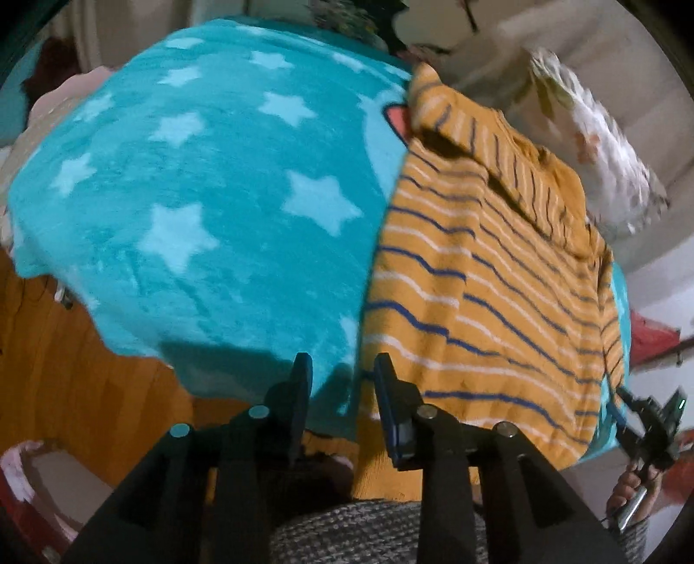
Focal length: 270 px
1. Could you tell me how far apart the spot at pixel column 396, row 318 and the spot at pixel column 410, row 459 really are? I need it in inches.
3.9 in
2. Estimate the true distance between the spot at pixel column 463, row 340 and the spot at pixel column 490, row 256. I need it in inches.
3.9 in
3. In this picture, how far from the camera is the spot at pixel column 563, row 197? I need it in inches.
12.9 in
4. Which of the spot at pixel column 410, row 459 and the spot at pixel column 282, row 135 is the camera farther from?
The spot at pixel column 282, row 135
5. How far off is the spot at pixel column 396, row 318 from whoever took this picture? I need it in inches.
6.2 in
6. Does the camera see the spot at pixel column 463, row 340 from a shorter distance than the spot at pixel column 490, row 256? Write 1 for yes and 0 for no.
1
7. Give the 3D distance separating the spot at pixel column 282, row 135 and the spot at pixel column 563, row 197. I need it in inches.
18.0 in
